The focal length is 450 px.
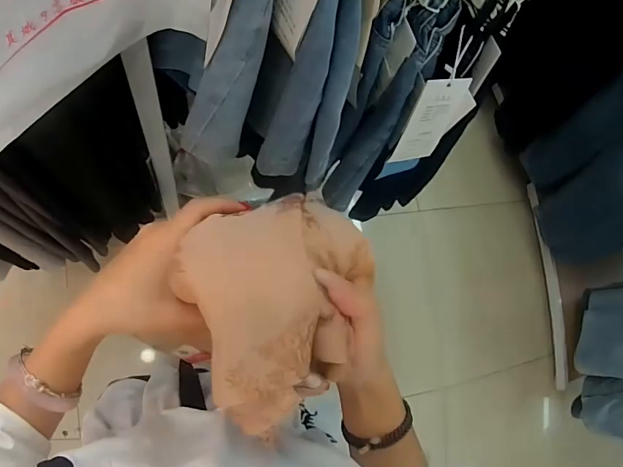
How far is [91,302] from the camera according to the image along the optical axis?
10.75 inches

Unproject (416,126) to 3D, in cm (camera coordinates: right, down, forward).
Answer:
(12.6, -11.9, 49.9)

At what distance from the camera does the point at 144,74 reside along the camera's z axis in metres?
0.56

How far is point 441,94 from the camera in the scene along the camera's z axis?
47.0cm

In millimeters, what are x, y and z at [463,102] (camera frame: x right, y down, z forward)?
(190, -151, 503)

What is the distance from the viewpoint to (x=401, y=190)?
683mm

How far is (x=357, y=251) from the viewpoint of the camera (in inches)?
10.63

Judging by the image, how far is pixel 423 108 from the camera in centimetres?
47.6

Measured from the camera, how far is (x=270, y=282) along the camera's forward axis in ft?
0.78

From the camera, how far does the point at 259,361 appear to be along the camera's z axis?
9.42 inches

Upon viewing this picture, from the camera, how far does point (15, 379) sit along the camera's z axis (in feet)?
0.89
